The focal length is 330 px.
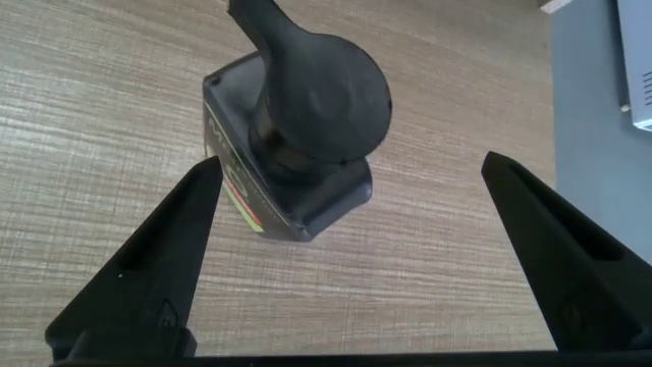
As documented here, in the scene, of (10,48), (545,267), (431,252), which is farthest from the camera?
(431,252)

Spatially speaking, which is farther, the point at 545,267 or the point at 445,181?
the point at 445,181

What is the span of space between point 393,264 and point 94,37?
22.9 cm

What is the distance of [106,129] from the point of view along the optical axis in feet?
0.587

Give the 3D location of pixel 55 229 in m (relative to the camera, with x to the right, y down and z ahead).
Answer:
(-0.140, 0.024, 0.166)

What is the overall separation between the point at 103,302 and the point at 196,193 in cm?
3.8

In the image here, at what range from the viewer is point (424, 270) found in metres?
0.237

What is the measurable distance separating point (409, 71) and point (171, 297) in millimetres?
232

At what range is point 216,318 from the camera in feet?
0.614

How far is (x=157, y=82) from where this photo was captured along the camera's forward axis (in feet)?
0.626

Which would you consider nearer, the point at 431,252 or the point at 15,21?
the point at 15,21

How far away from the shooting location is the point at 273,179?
0.108m

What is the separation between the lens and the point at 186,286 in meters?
0.085

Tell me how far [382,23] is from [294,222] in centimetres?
20.3

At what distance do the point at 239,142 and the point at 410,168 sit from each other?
16.2 centimetres

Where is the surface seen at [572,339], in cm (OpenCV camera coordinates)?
(5.6, 3.7, 7.6)

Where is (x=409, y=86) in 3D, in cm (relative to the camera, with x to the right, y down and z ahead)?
(6.1, -7.3, 25.2)

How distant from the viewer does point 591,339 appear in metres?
0.070

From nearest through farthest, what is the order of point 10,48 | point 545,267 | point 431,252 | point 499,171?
point 545,267, point 499,171, point 10,48, point 431,252

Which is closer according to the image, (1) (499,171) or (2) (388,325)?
(1) (499,171)

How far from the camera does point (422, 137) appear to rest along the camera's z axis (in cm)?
25.1

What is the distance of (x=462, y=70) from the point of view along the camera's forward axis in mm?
273

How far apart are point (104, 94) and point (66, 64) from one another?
24mm
